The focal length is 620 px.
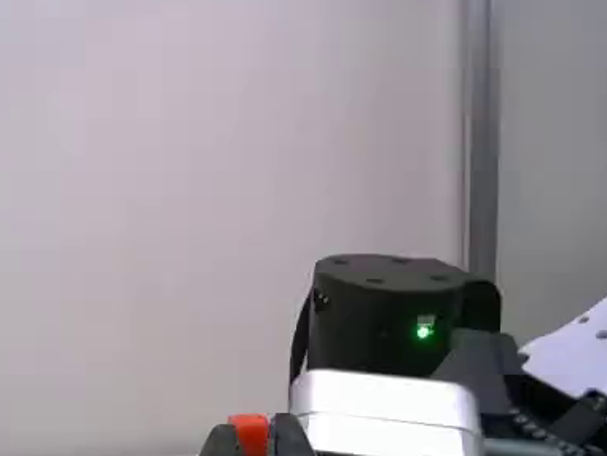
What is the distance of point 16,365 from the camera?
0.869 metres

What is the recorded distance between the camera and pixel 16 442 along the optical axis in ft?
2.930

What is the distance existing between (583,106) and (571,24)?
110 mm

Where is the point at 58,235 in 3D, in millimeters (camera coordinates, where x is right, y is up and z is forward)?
(-341, -10, 840)

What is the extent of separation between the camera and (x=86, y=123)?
2.675 ft

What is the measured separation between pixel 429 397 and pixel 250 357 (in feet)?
2.598

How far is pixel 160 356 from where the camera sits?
0.896m

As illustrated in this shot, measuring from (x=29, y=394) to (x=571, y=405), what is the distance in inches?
31.99

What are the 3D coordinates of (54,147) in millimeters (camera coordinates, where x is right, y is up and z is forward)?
(-336, 109, 816)

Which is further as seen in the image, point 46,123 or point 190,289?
point 190,289

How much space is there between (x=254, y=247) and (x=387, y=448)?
2.472 feet

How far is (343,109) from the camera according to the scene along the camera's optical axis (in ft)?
2.826

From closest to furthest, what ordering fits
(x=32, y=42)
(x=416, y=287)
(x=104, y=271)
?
(x=416, y=287) < (x=32, y=42) < (x=104, y=271)

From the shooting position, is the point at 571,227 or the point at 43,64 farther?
the point at 571,227

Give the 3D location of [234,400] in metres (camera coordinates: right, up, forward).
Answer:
(-0.103, -0.259, 0.925)

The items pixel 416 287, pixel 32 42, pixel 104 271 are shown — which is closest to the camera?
pixel 416 287

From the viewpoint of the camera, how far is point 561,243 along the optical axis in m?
0.912

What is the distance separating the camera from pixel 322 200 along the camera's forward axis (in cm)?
88.3

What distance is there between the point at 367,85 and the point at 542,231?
1.059 feet

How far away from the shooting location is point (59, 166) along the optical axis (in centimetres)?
82.2

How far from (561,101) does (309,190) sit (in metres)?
0.360

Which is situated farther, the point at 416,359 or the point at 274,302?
the point at 274,302

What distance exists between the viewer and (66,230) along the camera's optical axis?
0.841 meters
